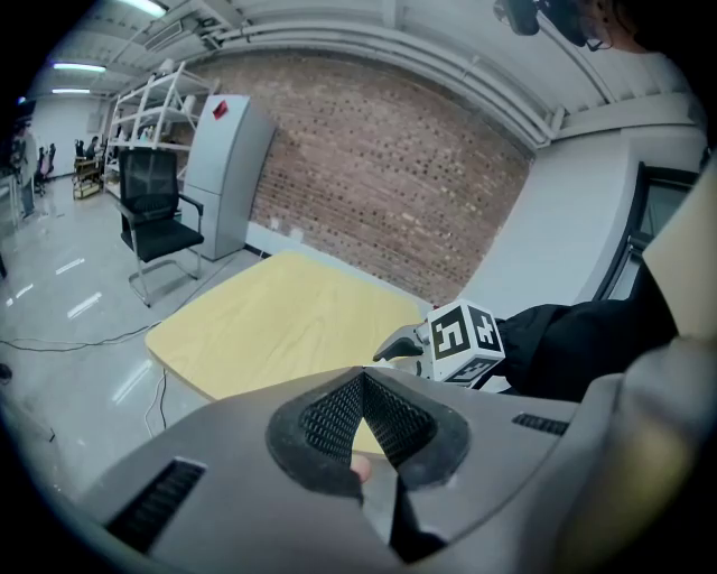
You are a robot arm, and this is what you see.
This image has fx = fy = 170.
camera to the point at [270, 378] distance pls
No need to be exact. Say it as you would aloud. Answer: Twenty-two centimetres
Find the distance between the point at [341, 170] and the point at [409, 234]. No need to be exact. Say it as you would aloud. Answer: Ninety-two centimetres
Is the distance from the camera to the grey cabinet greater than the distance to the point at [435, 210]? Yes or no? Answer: No
